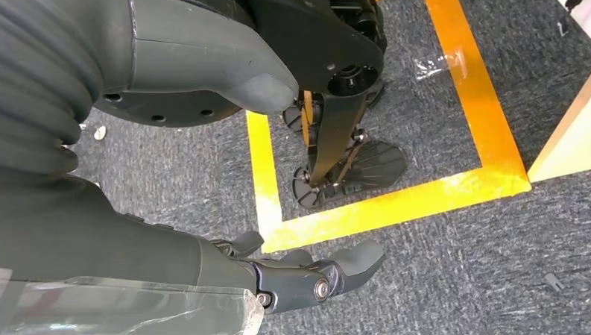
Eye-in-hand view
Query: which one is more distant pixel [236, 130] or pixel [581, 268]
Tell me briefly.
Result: Pixel [236, 130] is further away.
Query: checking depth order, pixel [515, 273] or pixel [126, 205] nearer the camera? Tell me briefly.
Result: Pixel [515, 273] is the nearer one.
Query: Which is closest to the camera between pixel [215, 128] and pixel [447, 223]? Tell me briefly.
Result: Looks like pixel [447, 223].
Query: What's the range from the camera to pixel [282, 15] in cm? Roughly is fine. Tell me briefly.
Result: I'd say 22 centimeters.
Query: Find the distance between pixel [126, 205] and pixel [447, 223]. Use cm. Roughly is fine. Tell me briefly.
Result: 93 centimeters or so.
